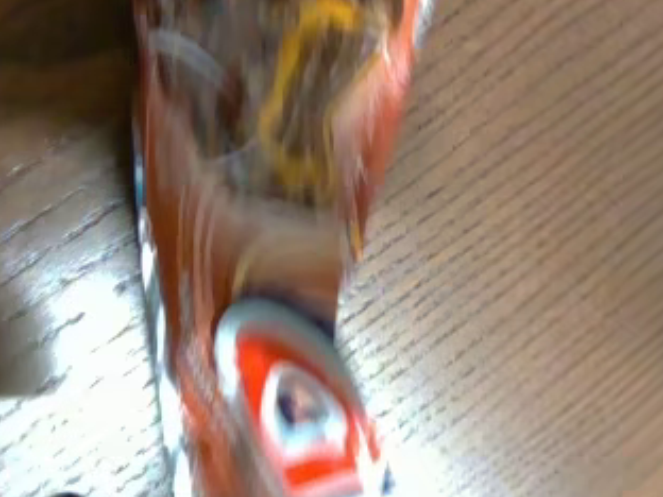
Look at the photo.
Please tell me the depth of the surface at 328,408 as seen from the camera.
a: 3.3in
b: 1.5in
a
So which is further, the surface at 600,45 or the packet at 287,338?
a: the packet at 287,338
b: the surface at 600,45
b
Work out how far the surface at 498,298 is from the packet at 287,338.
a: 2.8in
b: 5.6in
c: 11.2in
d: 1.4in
a
